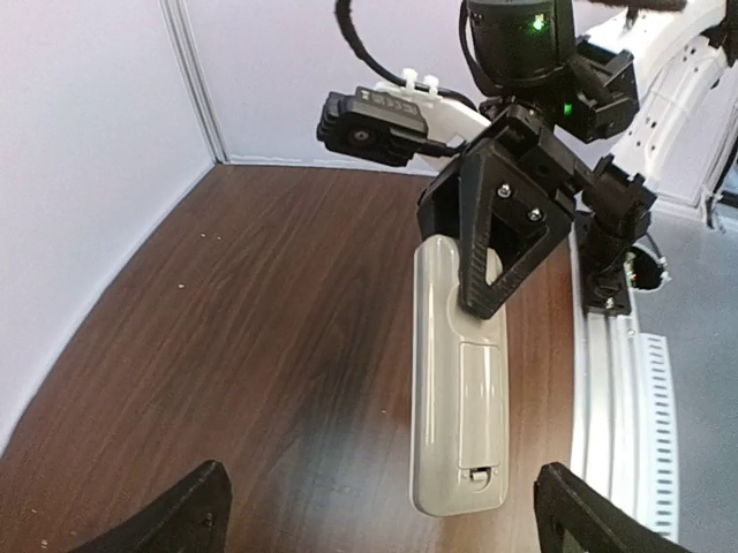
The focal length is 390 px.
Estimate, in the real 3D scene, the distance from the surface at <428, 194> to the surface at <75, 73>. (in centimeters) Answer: 61.2 cm
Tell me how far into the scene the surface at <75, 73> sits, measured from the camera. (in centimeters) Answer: 41.7 cm
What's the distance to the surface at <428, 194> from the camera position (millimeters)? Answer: 230 mm
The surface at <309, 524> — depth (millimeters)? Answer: 309 mm
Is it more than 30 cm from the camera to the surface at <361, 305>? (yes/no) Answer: yes
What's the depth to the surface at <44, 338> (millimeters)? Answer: 454 mm
